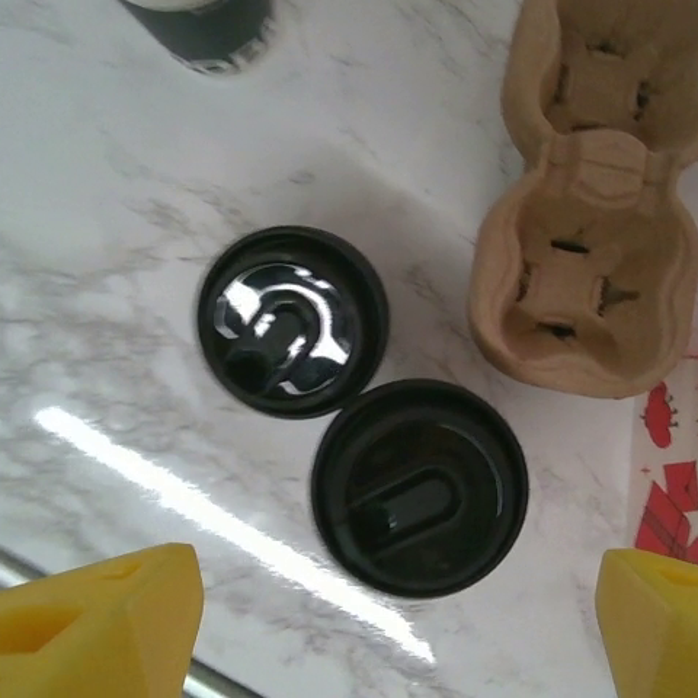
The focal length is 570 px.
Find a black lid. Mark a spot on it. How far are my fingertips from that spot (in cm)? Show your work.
Where the fingertips would meet: pixel (400, 574), depth: about 9.3 cm
Black lid: pixel (420, 486), depth: about 21.7 cm
Forward = object depth - fingertip depth = 21.7 - 9.3 = 12.4 cm
Right of the fingertips: about 0.9 cm
Down from the fingertips: about 1.4 cm
Straight-line distance = sqrt(forward^2 + right^2 + down^2) = sqrt(12.4^2 + 0.9^2 + 1.4^2) = 12.5 cm
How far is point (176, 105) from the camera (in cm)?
32.6
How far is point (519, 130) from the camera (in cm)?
27.8
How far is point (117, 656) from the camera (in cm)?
6.8
